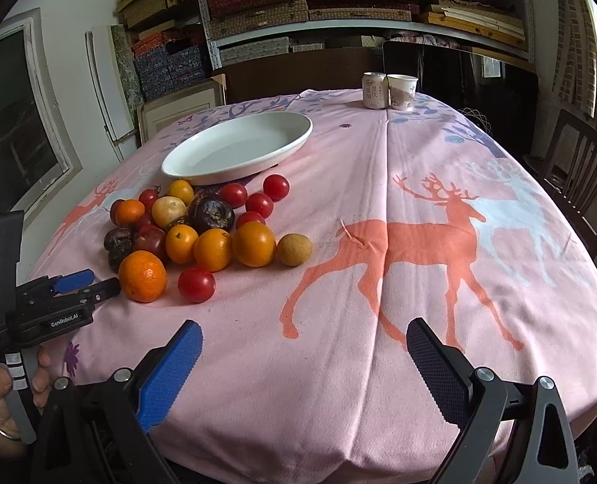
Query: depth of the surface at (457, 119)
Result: The scene depth at the surface at (457, 119) is 0.418 m.
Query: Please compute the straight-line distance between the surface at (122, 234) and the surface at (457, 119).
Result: The direct distance between the surface at (122, 234) and the surface at (457, 119) works out to 0.627 m.
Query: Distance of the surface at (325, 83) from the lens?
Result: Measured from the camera, the surface at (325, 83) is 1.159 m away.
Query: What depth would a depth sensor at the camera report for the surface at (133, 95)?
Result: The surface at (133, 95) appears at a camera distance of 1.253 m.
